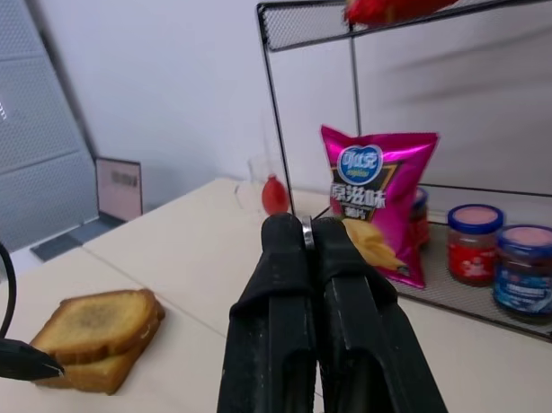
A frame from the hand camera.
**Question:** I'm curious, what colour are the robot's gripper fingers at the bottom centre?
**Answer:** The gripper fingers are black.

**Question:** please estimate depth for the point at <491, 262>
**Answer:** 392 mm from the camera.

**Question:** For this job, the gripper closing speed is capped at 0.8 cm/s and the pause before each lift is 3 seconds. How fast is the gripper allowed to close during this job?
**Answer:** The gripper may close at up to 0.8 cm/s.

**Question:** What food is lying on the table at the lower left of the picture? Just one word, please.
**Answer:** Bread

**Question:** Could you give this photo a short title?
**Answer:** Gripper at a snack table

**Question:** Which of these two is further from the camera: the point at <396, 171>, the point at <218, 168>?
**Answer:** The point at <218, 168> sits farther back.

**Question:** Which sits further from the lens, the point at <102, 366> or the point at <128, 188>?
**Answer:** The more distant is the point at <128, 188>.

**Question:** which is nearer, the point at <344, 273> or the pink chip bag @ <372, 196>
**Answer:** The point at <344, 273>.

